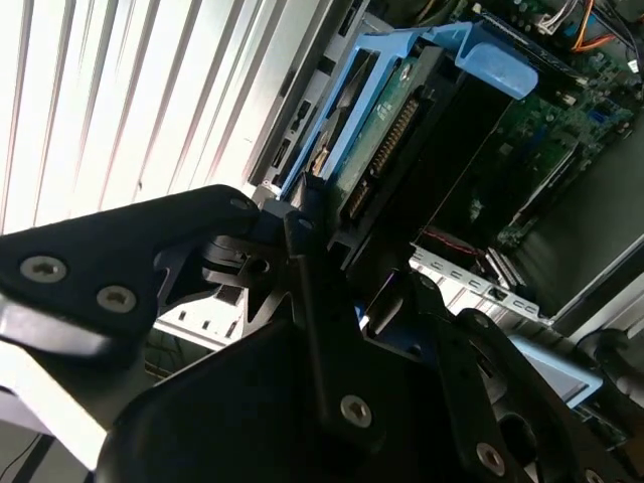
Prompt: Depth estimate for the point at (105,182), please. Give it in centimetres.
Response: 52.6 cm

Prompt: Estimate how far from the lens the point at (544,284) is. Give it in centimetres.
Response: 46.4 cm

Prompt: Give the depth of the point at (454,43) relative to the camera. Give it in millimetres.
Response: 112 mm

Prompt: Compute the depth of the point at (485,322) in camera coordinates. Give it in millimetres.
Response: 119 mm

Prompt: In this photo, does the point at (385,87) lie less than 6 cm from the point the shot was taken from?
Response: nope

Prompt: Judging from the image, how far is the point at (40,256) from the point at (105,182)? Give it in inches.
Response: 20.5 in

